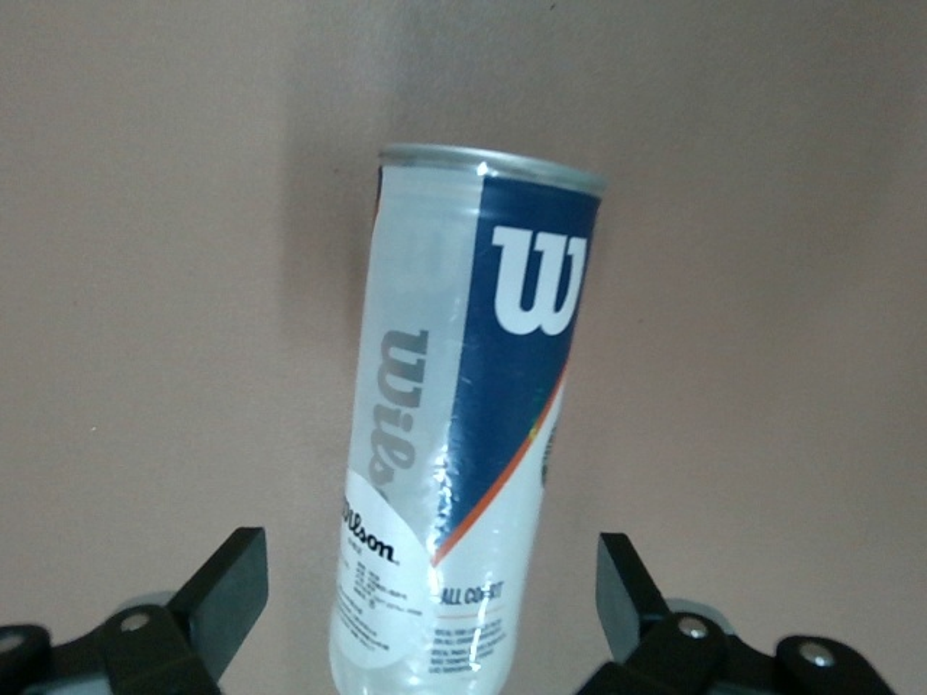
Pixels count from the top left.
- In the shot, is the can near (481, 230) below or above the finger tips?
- The can near (481, 230) appears above the finger tips in the shot.
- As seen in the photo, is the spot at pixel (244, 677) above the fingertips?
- No.
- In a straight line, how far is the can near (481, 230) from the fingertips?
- The separation between the fingertips and the can near (481, 230) measures 9.8 centimetres.
